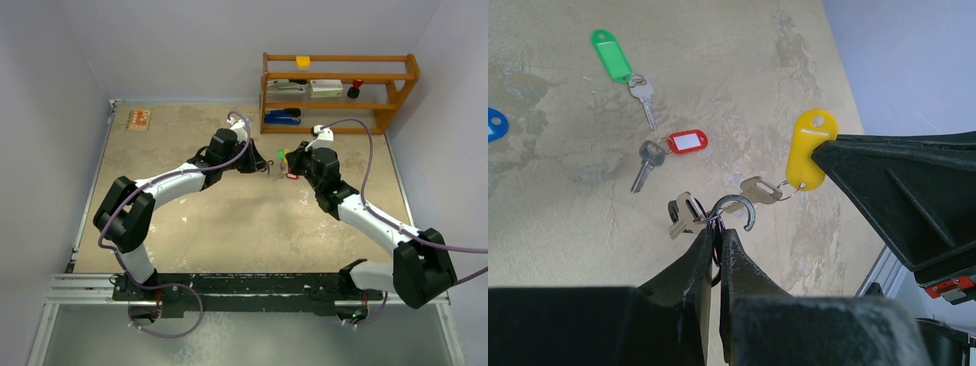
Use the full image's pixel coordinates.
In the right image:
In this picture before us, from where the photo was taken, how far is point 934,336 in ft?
1.24

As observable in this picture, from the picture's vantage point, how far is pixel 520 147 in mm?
214

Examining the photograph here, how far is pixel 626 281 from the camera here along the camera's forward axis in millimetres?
254

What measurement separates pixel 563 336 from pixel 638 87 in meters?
0.28

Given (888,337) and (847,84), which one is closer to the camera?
(888,337)

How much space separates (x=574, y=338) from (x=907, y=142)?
6.22 inches

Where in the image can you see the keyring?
[735, 200]

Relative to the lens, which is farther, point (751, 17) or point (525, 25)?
point (751, 17)

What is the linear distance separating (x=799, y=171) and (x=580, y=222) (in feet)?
0.58

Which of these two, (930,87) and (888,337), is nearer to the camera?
(888,337)

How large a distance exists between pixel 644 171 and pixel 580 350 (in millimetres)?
257

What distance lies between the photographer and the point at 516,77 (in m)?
0.22

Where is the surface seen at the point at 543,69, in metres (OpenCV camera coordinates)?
(-0.149, -0.090, 0.228)

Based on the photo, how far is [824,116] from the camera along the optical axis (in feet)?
0.48

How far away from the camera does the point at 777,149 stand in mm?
402

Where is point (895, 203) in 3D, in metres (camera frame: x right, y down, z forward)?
(0.082, 0.009, 0.151)

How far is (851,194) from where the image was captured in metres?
0.16

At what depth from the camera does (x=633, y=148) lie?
27.0cm
